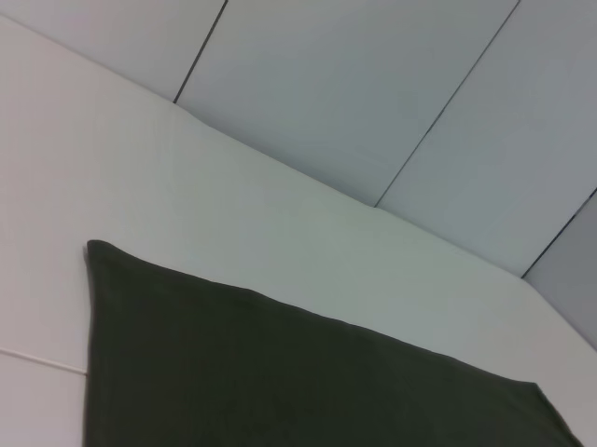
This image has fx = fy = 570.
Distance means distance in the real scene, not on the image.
What's the straight distance from point (409, 285) over to point (542, 358)?
Answer:
~211 mm
Let me know the depth of point (516, 238).
Answer:
~1066 mm
What distance is point (180, 36) from the camera at?
Answer:
~797 mm
Point (542, 358) — depth?
Answer:
~762 mm
Determine whether point (349, 261) or point (15, 361) is closer to the camera.
Answer:
point (15, 361)
So how far away from us is point (409, 285) in this picture?
Answer:
~728 mm
